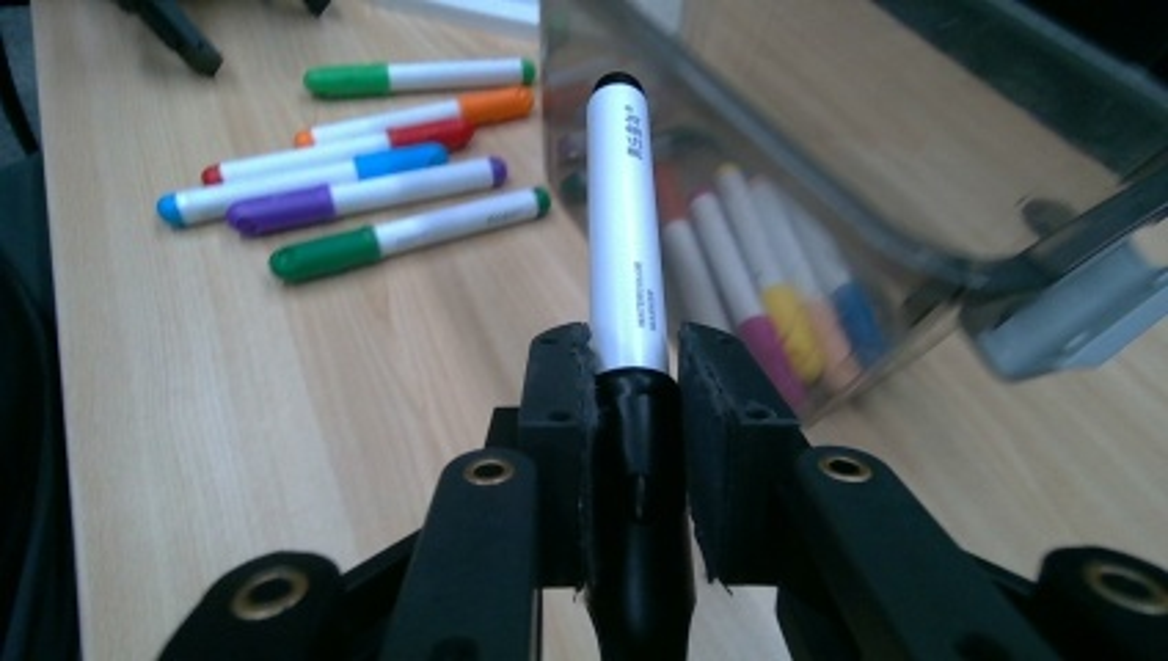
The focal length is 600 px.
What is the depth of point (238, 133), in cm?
32.4
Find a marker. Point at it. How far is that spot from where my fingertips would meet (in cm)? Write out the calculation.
Where the fingertips would meet: at (630, 365), depth ≈ 11.2 cm
Marker: at (274, 213), depth ≈ 27.7 cm
Ahead = object depth - fingertip depth = 27.7 - 11.2 = 16.5 cm
Right of the fingertips ≈ -15.2 cm
Down from the fingertips ≈ -6.1 cm
Distance = sqrt(ahead^2 + right^2 + down^2) = sqrt(16.5^2 + (-15.2)^2 + (-6.1)^2) = 23.2 cm
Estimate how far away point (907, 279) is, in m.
0.150
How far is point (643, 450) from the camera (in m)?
0.093
